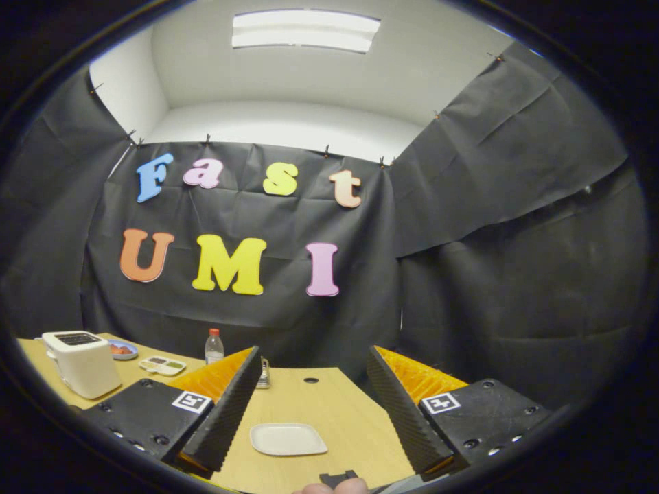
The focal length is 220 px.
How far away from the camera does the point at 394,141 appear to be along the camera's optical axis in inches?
71.71

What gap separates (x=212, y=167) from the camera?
1.10 m

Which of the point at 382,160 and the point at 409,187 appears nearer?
the point at 409,187

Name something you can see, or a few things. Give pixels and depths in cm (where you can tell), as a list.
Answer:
- wooden table (352, 418)
- small pale tray (162, 366): 50.1 cm
- clear bottle (213, 346)
- white toaster (82, 363)
- small blue-rimmed dish (122, 350)
- white square plate (288, 439)

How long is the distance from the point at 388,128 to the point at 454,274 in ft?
6.15

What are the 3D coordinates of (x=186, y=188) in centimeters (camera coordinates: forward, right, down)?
(101.8, -80.6, -38.6)

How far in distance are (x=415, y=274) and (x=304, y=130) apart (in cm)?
156.0

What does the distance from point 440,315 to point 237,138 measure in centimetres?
168.6

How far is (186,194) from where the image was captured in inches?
39.79

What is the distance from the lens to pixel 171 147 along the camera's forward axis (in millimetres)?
1033

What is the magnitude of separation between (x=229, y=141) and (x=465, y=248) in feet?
4.93

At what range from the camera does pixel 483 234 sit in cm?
64.8

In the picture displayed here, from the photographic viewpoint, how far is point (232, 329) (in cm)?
90.4

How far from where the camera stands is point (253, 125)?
152.7 cm

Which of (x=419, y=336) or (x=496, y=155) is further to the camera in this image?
(x=419, y=336)

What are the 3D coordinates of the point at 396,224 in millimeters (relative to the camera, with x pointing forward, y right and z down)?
(1260, 395, -156)

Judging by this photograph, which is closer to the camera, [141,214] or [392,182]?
[141,214]

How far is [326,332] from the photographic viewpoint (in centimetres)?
104.4
